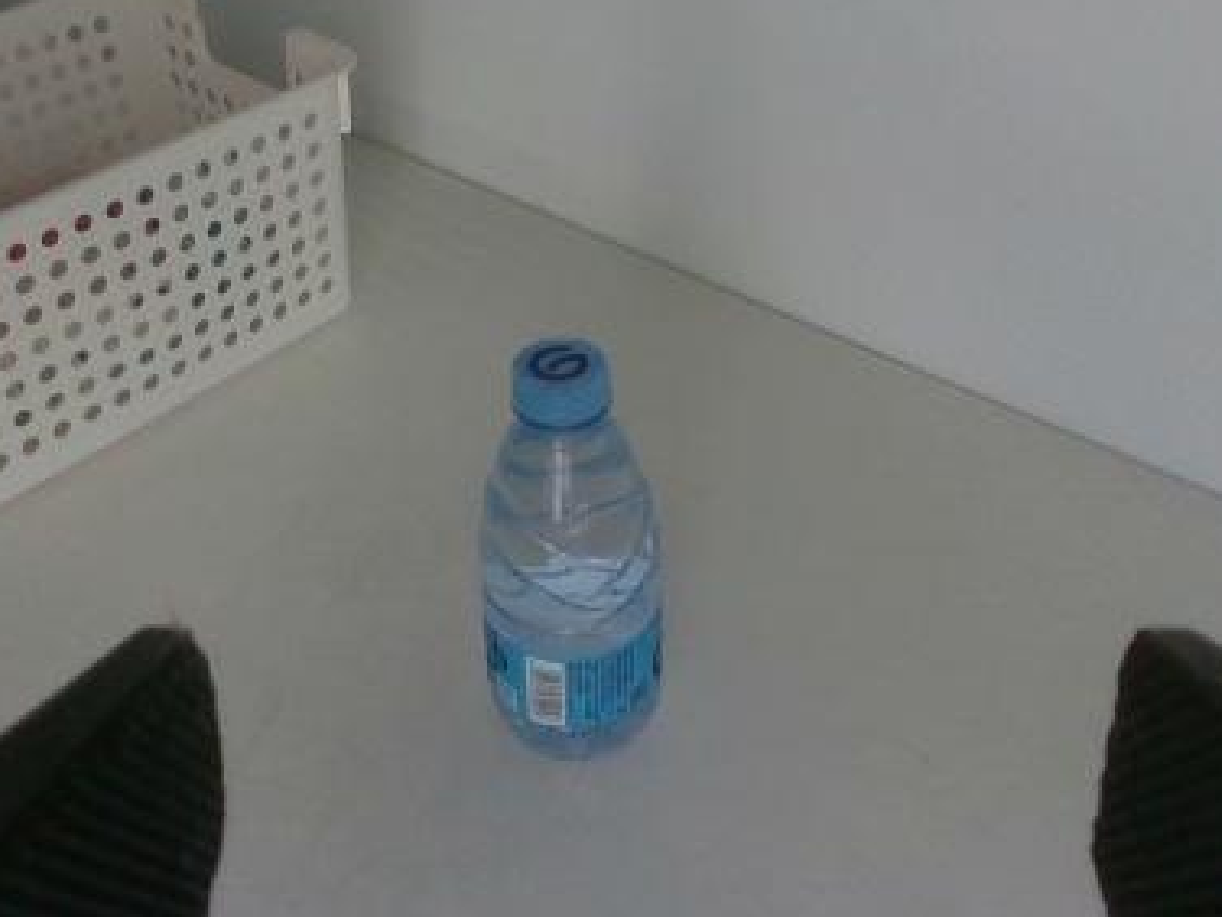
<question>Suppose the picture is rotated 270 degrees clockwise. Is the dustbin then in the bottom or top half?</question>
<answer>bottom</answer>
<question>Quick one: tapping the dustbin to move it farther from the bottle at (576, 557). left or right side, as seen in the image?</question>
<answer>right</answer>
